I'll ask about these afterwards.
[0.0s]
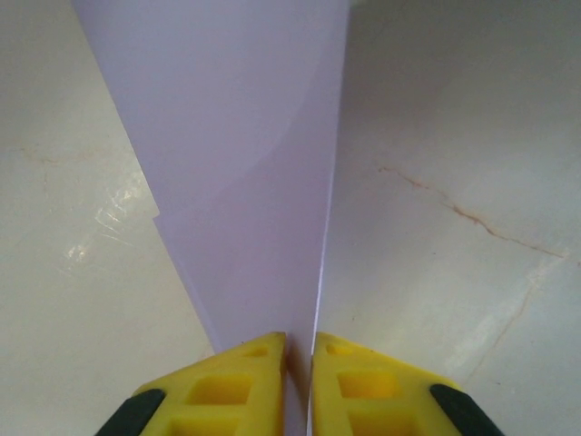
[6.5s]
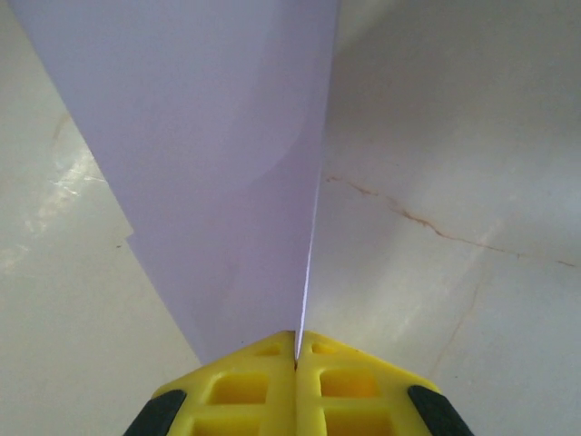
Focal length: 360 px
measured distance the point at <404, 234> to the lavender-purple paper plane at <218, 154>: 6 centimetres.
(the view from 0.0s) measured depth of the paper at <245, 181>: 11 centimetres.
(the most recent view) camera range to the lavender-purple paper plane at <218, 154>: 11 centimetres.
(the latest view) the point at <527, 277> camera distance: 10 centimetres.
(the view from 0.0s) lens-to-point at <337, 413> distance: 6 centimetres.
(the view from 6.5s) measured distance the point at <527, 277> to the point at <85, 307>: 13 centimetres.
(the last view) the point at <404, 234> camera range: 10 centimetres.
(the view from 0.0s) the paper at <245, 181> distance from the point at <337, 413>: 7 centimetres.
